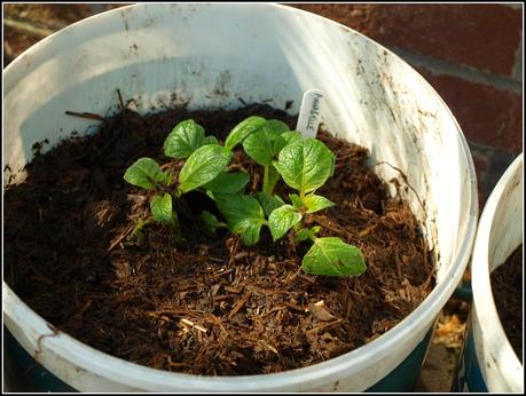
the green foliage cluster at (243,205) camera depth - 0.66 m
